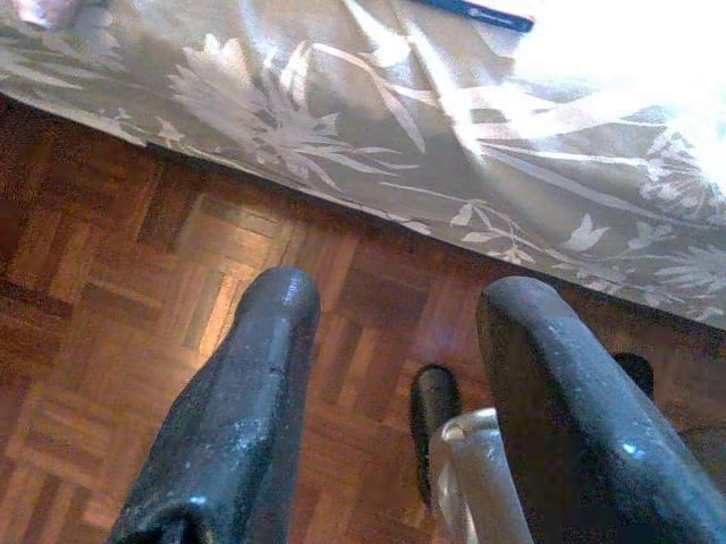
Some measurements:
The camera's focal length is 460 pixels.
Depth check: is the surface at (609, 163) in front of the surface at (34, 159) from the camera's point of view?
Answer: yes
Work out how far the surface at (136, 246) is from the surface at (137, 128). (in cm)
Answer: about 27.7 cm
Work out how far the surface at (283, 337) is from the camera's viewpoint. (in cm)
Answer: about 7.2 cm
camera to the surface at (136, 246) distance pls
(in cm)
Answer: about 71.0 cm
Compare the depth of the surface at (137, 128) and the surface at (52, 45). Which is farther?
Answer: the surface at (137, 128)
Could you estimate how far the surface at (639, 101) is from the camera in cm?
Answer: about 26.3 cm
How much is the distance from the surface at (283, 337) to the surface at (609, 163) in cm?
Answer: about 28.3 cm
